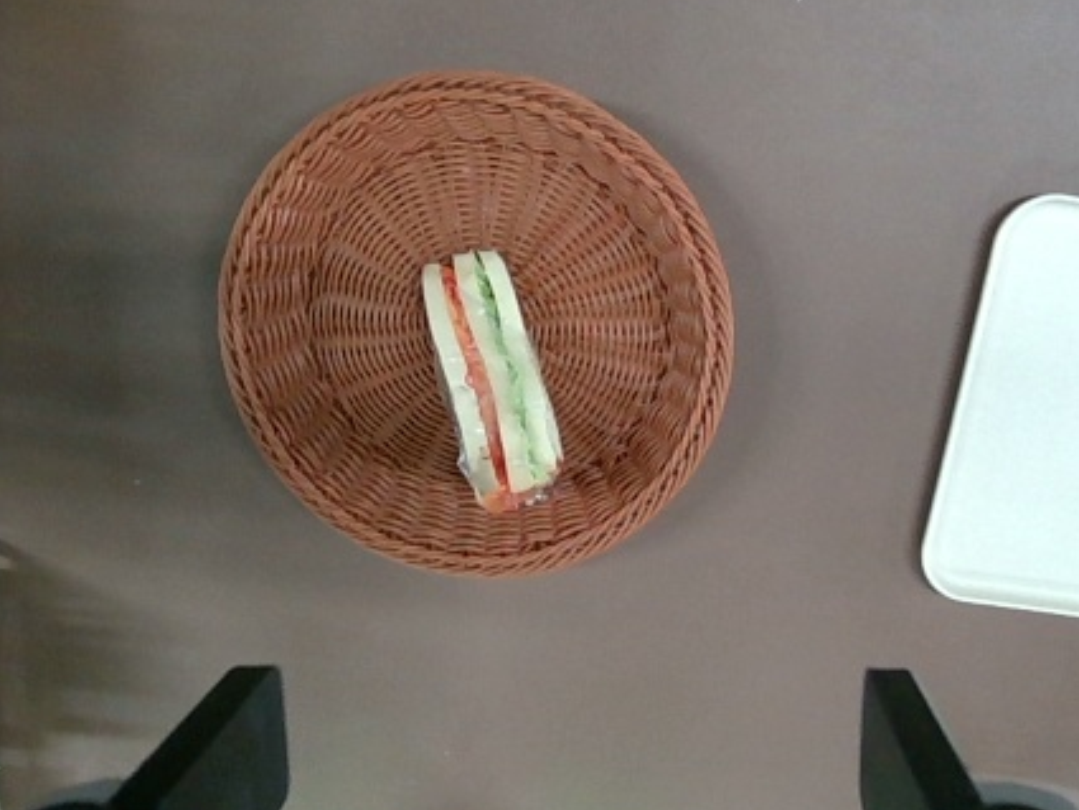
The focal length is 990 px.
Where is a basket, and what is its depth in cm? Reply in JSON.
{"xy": [344, 232], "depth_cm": 58.7}
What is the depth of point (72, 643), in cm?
67.8
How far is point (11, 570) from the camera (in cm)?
66.4
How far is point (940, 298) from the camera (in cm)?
60.1
